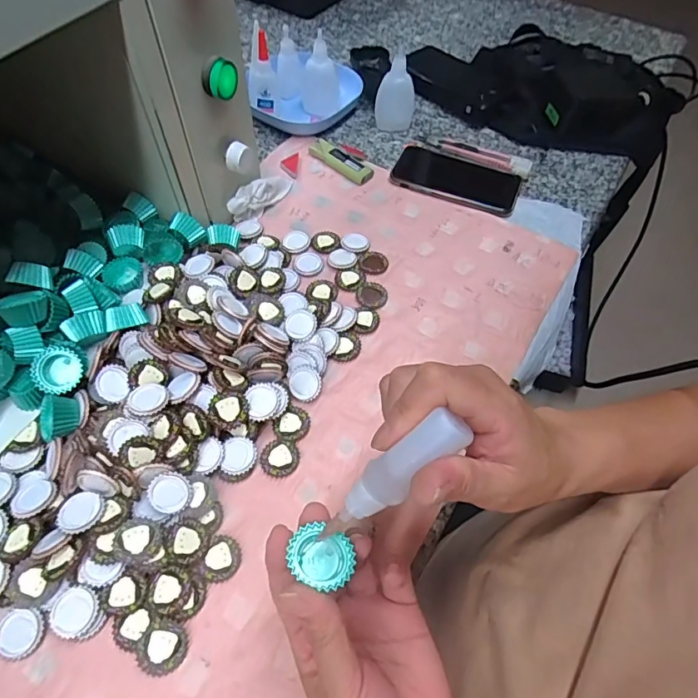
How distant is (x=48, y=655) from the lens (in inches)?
11.43

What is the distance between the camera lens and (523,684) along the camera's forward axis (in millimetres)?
252

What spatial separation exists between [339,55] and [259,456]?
0.611 m

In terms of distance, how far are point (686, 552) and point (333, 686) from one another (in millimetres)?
181

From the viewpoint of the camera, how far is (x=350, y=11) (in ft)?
2.500

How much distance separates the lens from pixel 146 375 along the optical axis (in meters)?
0.346

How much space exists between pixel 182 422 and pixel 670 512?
0.306 m

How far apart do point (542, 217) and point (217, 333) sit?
36.9 cm

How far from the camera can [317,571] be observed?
246 mm

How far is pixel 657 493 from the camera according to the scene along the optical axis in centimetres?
29.8

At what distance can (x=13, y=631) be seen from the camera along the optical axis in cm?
29.3

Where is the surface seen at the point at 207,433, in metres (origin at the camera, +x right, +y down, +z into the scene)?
(-0.101, 0.060, 0.338)

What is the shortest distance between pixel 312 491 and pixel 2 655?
209mm

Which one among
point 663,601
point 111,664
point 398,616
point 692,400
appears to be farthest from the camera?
point 692,400

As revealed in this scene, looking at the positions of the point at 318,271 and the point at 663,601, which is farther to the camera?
the point at 318,271

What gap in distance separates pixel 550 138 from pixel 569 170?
4.9cm

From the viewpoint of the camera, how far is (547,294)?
45.4cm

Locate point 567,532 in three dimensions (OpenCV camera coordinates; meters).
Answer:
(0.145, 0.122, 0.314)

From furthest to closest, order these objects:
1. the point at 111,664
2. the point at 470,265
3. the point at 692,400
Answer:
the point at 470,265 > the point at 692,400 > the point at 111,664

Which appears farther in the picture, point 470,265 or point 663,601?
point 470,265

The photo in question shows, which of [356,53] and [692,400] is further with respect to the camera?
[356,53]

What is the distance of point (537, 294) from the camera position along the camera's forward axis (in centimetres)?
45.3

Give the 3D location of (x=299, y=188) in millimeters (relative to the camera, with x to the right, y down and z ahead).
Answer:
(-54, -177, 519)
